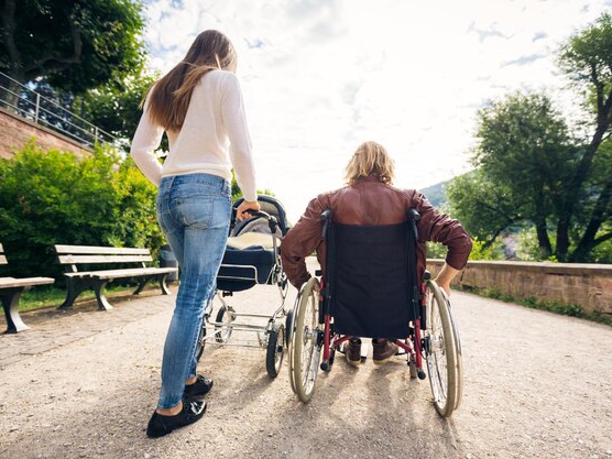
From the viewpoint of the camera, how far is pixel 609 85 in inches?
668

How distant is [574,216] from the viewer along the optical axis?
1652 cm

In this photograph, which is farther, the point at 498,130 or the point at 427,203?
the point at 498,130

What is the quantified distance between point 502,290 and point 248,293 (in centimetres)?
609

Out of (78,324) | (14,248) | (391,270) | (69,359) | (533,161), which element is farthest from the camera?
(533,161)

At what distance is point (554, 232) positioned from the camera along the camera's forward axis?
2146 cm

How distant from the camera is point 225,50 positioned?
6.78 feet

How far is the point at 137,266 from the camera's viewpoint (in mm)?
7825

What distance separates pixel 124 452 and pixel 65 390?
1.06 metres

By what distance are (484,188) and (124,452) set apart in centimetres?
2398

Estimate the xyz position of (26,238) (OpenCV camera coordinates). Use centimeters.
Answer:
(-523, 16, 617)

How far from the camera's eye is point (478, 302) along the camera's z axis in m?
7.12

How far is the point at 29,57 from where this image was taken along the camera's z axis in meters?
15.9

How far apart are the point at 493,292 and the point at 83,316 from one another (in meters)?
8.43

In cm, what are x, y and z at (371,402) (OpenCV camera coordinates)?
(45, 118, 220)

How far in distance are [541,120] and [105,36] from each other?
22309mm

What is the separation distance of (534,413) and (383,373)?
3.45ft

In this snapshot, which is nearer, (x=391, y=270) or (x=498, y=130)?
(x=391, y=270)

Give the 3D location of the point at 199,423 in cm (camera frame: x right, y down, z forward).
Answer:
(-61, 112, 189)

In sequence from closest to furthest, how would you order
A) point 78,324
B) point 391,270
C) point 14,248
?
1. point 391,270
2. point 78,324
3. point 14,248

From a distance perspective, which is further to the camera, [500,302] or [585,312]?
[500,302]

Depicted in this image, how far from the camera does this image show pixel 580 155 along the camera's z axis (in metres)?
16.6

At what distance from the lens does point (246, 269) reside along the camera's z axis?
264 centimetres
